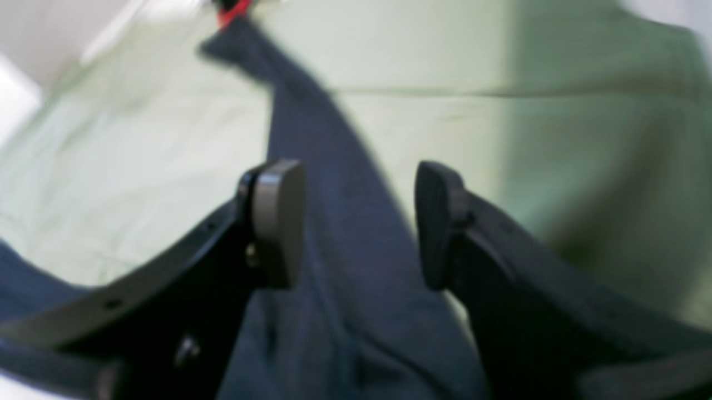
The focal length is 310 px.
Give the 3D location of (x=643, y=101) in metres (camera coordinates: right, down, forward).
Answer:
(0.220, -0.076, 0.230)

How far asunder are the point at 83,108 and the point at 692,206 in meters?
0.698

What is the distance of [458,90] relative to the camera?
284mm

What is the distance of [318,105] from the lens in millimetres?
324

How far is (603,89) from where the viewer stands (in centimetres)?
24.4

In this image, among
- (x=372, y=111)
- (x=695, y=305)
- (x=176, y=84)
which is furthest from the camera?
(x=176, y=84)

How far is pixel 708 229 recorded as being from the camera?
186mm

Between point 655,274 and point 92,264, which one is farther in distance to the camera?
point 92,264

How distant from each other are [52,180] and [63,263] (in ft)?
0.490

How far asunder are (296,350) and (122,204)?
271mm

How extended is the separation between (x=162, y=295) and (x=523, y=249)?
7.4 cm

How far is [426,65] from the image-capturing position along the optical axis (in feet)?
1.014

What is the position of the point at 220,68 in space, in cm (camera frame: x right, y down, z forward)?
(-18.3, -17.8, 40.9)

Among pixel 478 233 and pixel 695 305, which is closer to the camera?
pixel 478 233

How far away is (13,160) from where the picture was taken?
17.31 inches

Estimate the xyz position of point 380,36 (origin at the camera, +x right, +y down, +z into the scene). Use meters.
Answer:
(0.027, -0.187, 0.347)

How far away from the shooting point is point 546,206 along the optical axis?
0.216m

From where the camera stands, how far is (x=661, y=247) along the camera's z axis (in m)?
0.189

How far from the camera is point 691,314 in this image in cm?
17.1

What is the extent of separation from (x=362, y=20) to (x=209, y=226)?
0.371 m

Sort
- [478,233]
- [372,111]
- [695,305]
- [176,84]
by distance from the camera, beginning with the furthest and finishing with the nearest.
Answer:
[176,84] → [372,111] → [695,305] → [478,233]

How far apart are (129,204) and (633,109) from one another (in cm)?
48.0

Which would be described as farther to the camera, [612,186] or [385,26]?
[385,26]
